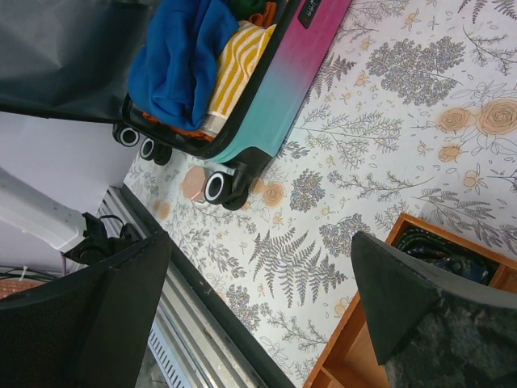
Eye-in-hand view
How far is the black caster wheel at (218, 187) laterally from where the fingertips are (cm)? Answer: 6.8cm left
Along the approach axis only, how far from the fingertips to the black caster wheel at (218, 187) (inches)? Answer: approximately 9.9in
